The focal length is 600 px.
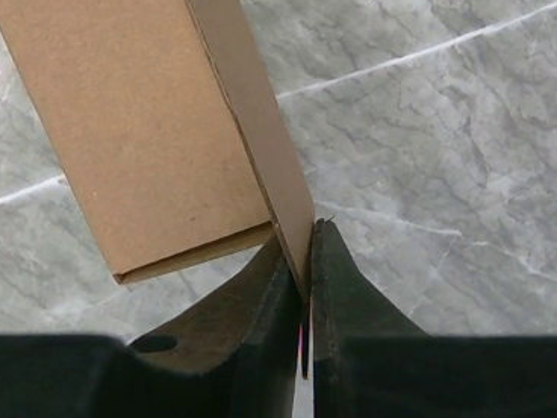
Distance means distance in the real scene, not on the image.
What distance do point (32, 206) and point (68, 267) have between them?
0.093ft

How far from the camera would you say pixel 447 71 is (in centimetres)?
24.6

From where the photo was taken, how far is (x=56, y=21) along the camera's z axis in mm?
136

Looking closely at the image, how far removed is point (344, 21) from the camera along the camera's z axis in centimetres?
23.6

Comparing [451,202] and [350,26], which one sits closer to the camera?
[350,26]

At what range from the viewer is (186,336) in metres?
0.080

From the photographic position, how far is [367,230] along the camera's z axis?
0.261 metres

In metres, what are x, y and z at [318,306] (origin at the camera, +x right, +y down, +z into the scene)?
(0.006, 0.015, 0.093)

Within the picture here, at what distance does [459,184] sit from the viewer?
0.261 metres

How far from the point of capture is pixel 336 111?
245mm

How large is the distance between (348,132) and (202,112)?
117 mm

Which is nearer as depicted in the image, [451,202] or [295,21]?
[295,21]

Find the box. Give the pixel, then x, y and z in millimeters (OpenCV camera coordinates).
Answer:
[90,28], at (-43, -41, 136)

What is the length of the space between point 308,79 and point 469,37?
7.2 cm

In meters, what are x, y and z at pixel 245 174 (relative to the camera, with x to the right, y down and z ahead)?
(-0.008, -0.008, 0.147)

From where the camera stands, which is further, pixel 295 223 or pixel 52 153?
pixel 52 153

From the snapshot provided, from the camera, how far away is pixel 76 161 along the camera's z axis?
0.486ft

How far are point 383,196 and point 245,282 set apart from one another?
0.165 metres
